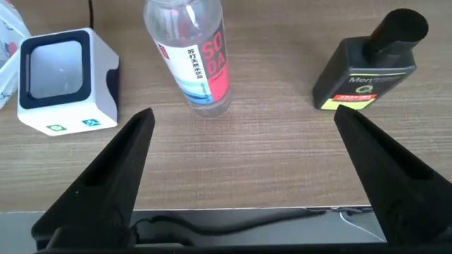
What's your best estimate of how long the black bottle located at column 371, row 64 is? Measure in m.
Approximately 0.136 m.
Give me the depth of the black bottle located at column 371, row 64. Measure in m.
Approximately 0.189 m.
